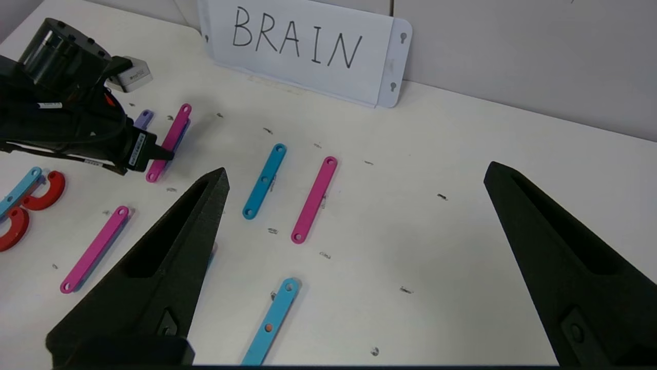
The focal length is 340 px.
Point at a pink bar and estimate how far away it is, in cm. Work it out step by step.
Pixel: (329, 165)
Edges: (295, 243), (333, 157)
Size in pixels = √((333 − 295)² + (243 − 157)²) = 94 px
True size ≈ 12.7 cm
Distance = focal length × true size ÷ size in pixels = 340 × 12.7 ÷ 94 = 45.9 cm
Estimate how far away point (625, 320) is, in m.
0.071
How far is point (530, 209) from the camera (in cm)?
10.4
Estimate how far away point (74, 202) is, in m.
0.496
